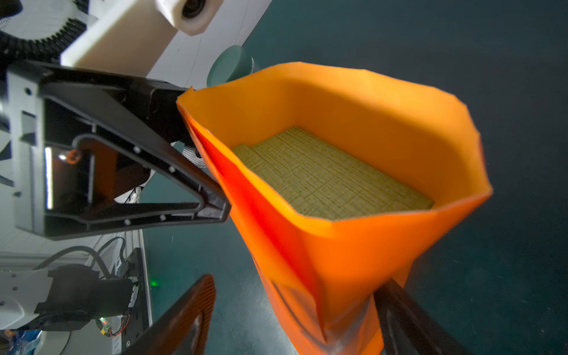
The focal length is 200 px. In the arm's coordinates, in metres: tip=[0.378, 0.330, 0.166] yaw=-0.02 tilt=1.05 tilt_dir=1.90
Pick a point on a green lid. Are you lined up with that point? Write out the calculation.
Green lid: pixel (239, 61)
Where the gripper would land if lowered vertically: (362, 289)
Offset right in the image ≈ -0.105 m
Offset up in the image ≈ 0.278 m
Image right, in the arm's axes = (cos(yaw), sin(yaw)) = (cos(-0.02), sin(-0.02)) = (1.000, -0.020)
Image up, in the arm's axes = (-sin(yaw), cos(yaw)) = (0.020, 1.000)
Move = offset right · image right + offset up · image up = -0.105 · (1.000, -0.020) + 0.278 · (0.020, 1.000) = (-0.099, 0.280) m
New position = tip + move = (0.378, 0.330) + (-0.099, 0.280) = (0.279, 0.610) m
Distance to move = √((-0.099)² + 0.280²) = 0.297 m
Lined up (within 0.02 m)? 0.297 ≥ 0.02, so no
